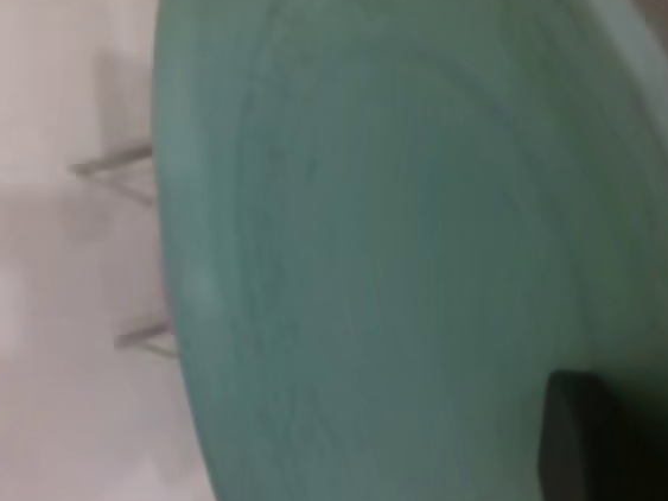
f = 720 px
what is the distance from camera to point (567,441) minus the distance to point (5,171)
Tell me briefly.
Depth difference is -22.0 centimetres.
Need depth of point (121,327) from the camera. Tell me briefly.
Somewhere near 35.4 centimetres.
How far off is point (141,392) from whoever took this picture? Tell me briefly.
It's 36.1 centimetres away.
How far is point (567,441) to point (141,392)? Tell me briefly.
28.9 centimetres or so.
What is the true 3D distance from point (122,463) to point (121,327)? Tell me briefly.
I get 6.8 centimetres.
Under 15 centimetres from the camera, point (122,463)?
no
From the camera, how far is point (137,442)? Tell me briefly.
I'd say 36.2 centimetres.
